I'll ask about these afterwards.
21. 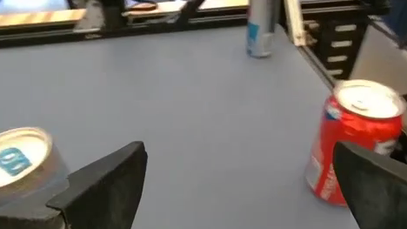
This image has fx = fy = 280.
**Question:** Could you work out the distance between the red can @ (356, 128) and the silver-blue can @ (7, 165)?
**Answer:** From the red can @ (356, 128) to the silver-blue can @ (7, 165) it is 10.3 inches.

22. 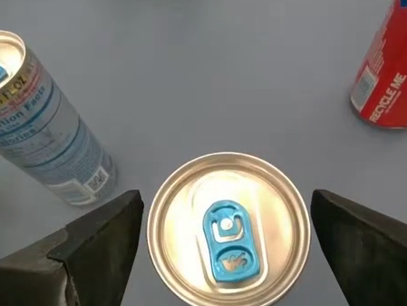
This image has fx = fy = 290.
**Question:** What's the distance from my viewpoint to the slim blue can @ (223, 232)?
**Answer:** The z-distance from the camera to the slim blue can @ (223, 232) is 3.7 inches.

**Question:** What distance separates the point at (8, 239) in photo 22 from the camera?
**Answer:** From where the picture was taken, the point at (8, 239) in photo 22 is about 9.5 inches away.

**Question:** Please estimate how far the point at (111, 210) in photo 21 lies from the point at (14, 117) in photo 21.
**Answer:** Measured in 3D, the distance from the point at (111, 210) in photo 21 to the point at (14, 117) in photo 21 is 17.6 inches.

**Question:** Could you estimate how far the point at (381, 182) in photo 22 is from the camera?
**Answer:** The photo places the point at (381, 182) in photo 22 at a depth of 9.6 inches.

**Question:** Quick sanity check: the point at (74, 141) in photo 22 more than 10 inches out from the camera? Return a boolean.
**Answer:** False

